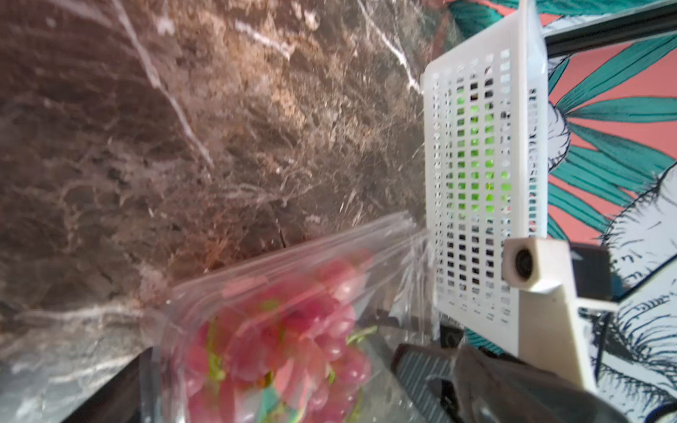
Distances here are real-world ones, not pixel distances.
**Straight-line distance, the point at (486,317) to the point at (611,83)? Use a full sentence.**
The 3D distance between the point at (486,317) and the point at (611,83) comes to 46.2 centimeters.

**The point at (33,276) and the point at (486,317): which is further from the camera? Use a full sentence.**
Comparing how far the point at (33,276) and the point at (486,317) are from the camera, the farther is the point at (486,317).

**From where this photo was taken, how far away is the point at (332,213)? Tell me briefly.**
The depth of the point at (332,213) is 22.9 centimeters.

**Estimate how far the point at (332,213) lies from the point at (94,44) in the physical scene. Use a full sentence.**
The distance separating the point at (94,44) and the point at (332,213) is roughly 16.7 centimeters.

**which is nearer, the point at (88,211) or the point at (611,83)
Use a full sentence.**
Comparing the point at (88,211) and the point at (611,83), the smaller distance from the camera belongs to the point at (88,211).

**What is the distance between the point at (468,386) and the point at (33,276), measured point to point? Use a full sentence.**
Going straight from the point at (468,386) to the point at (33,276) covers 14.6 centimeters.

